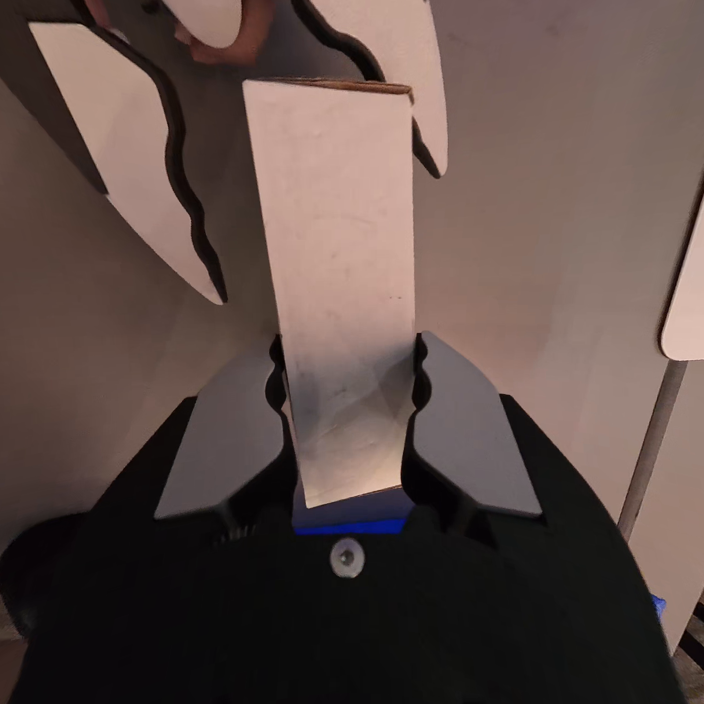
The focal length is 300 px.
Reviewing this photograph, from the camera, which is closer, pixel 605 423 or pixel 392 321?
pixel 392 321

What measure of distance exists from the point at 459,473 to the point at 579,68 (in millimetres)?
282

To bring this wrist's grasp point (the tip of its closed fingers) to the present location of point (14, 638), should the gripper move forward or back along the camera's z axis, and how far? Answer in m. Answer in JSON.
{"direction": "forward", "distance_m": 0.095}

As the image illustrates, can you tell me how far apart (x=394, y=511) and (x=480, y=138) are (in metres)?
0.306

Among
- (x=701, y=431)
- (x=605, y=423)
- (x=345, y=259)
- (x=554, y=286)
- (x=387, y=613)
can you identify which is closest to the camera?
(x=387, y=613)

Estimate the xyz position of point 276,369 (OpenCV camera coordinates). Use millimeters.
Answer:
(-27, 6, 104)

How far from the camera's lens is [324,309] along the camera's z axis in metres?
0.106

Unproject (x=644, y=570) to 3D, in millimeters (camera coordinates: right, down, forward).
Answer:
(362, 270, 365)

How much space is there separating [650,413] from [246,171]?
41.7cm

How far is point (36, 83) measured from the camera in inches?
3.20

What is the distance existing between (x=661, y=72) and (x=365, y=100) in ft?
0.877

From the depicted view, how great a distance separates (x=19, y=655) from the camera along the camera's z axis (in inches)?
9.40

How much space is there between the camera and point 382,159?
3.80 inches

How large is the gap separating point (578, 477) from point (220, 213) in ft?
0.698

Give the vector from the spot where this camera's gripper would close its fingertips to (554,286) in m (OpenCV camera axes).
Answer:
(0.164, -0.046, 0.093)

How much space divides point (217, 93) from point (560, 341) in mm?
303

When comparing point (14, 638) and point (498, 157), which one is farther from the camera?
point (14, 638)

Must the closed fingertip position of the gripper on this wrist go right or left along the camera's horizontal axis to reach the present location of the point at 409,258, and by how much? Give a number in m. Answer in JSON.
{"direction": "right", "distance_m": 0.022}

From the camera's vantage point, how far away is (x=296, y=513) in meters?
0.257

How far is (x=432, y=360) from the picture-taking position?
107 mm

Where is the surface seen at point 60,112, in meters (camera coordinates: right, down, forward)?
(-0.085, -0.069, 0.086)

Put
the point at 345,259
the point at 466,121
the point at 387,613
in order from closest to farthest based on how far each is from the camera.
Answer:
the point at 387,613 < the point at 345,259 < the point at 466,121

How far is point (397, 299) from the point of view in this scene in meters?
0.111

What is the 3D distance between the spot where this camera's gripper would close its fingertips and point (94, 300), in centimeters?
16.9

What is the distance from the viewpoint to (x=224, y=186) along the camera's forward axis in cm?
18.2

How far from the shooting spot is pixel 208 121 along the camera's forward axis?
17.2 cm

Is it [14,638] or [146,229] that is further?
[14,638]
